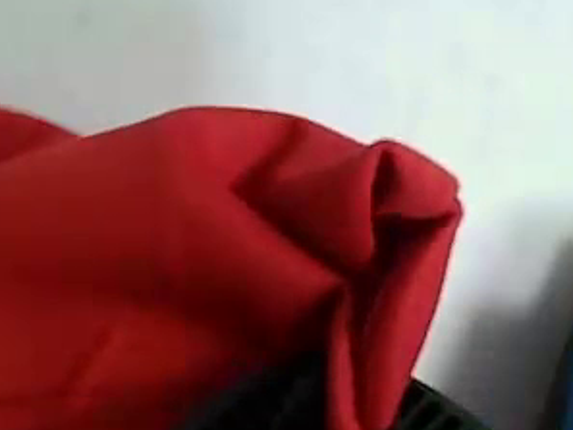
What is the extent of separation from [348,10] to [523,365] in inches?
3.66

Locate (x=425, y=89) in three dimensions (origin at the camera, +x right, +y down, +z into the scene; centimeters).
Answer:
(3.3, -3.0, 20.4)

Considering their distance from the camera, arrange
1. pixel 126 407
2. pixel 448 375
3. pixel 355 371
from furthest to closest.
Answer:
1. pixel 448 375
2. pixel 126 407
3. pixel 355 371

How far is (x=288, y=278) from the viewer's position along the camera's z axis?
0.141 meters

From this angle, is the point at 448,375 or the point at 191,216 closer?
the point at 191,216

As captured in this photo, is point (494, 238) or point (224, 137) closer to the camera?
point (224, 137)

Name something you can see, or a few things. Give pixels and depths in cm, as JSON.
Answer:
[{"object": "red shirt", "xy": [139, 278], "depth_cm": 15.3}]

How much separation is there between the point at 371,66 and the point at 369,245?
0.266 ft

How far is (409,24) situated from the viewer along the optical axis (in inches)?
8.09

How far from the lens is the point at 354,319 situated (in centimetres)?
13.5

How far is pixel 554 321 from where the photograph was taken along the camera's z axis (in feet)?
0.661

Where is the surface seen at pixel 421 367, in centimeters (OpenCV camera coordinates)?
(3.1, 3.5, 19.8)

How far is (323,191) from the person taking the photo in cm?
13.5

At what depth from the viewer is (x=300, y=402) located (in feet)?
0.404

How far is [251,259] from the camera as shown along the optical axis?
0.143 m

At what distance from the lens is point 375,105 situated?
203mm

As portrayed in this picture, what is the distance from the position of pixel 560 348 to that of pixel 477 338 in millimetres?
21

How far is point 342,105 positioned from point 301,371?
85mm
